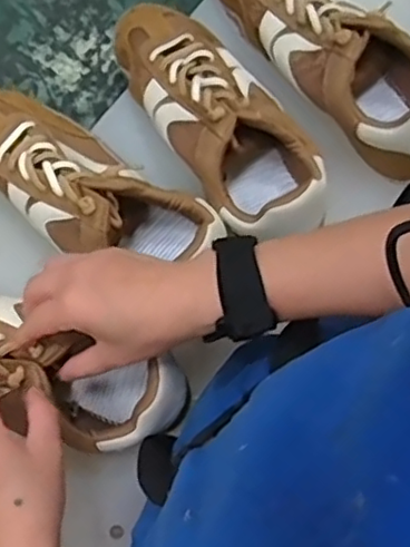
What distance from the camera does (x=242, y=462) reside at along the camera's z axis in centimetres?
27.0

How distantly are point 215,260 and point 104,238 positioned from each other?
11.1cm

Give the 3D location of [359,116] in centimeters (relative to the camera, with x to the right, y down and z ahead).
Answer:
(11.8, -12.0, 54.8)

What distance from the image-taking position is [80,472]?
489 millimetres

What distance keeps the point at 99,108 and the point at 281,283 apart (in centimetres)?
32.8

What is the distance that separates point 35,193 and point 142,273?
13.7 cm

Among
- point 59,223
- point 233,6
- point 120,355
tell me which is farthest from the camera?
point 233,6

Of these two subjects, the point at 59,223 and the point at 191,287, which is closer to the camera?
the point at 191,287

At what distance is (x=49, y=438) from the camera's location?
396 mm

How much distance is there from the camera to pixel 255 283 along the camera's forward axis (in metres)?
0.39

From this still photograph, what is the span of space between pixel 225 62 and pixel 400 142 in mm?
150

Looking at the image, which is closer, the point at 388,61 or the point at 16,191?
the point at 16,191

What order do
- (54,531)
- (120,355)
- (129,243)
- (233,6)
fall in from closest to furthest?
(54,531)
(120,355)
(129,243)
(233,6)

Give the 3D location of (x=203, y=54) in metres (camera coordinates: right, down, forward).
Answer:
(-0.002, -0.172, 0.555)

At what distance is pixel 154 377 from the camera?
17.44 inches

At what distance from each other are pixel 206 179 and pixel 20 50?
0.850ft

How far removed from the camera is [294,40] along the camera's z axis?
0.57 meters

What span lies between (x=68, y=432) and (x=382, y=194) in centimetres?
33.5

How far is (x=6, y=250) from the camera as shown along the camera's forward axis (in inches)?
21.26

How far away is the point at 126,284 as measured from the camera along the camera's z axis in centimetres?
39.6

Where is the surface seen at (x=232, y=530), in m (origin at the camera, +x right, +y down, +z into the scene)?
(0.010, 0.090, 0.231)

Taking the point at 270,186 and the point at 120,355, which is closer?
the point at 120,355

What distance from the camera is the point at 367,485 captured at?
0.701 feet
